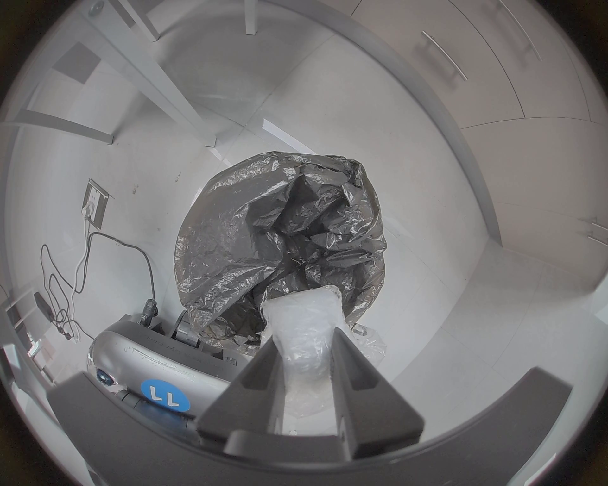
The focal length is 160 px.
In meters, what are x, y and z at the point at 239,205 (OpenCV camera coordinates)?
(-0.051, -0.029, 0.122)

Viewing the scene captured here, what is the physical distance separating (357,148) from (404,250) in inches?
14.27

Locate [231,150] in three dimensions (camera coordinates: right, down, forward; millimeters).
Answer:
(-167, -211, 324)

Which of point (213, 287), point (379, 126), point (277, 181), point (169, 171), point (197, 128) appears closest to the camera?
point (277, 181)

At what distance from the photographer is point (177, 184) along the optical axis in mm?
310

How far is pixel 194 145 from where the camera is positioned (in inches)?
11.75

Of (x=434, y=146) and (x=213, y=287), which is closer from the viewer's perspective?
(x=213, y=287)

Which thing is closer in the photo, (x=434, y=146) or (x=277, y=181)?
(x=277, y=181)

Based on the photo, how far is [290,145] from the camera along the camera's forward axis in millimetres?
353

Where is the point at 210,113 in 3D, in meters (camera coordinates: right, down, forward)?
(-0.222, -0.303, 0.289)

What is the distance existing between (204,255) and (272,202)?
0.255 feet

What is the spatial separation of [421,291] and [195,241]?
2.538 feet

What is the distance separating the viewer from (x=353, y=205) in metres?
0.138

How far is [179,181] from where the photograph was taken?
0.310 m

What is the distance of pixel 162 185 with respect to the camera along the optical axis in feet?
0.982

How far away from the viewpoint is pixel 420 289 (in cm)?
58.0

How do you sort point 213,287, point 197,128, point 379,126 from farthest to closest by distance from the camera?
point 379,126
point 197,128
point 213,287

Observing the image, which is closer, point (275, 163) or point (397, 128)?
point (275, 163)

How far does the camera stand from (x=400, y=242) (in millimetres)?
495

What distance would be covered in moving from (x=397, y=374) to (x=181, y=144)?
1.425 metres

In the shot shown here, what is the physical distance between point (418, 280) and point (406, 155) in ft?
1.531

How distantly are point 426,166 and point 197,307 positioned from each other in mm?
689

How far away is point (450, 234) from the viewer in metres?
0.556
